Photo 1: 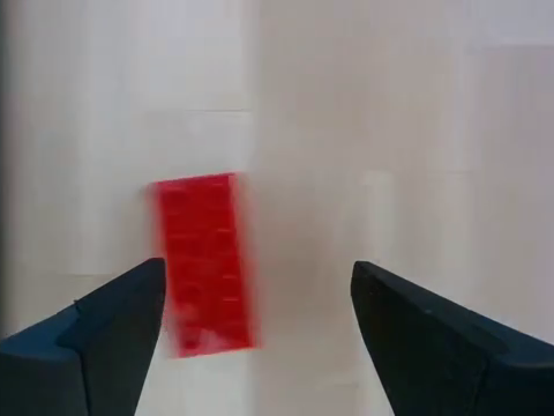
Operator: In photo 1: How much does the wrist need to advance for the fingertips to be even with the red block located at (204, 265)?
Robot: 2 cm
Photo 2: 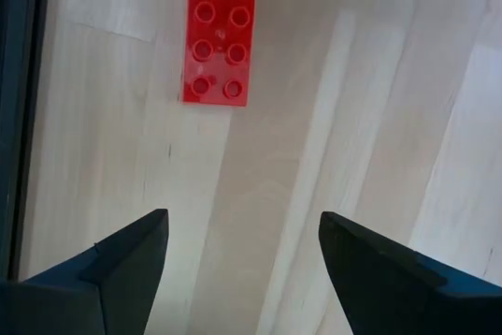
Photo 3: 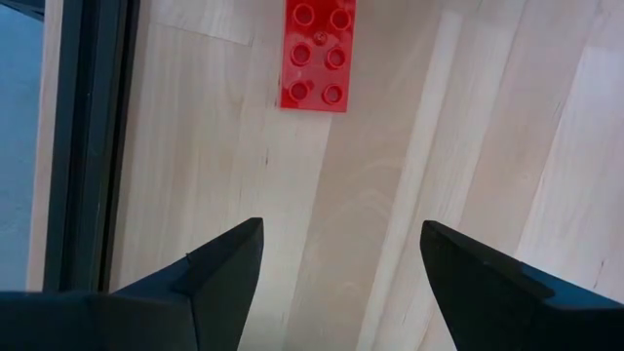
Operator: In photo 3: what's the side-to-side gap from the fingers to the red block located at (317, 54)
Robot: 1 cm left
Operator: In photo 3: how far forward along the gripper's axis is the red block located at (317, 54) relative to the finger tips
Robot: 6 cm
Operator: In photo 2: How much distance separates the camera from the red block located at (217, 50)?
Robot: 14 cm
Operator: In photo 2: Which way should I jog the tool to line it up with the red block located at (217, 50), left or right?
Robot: left
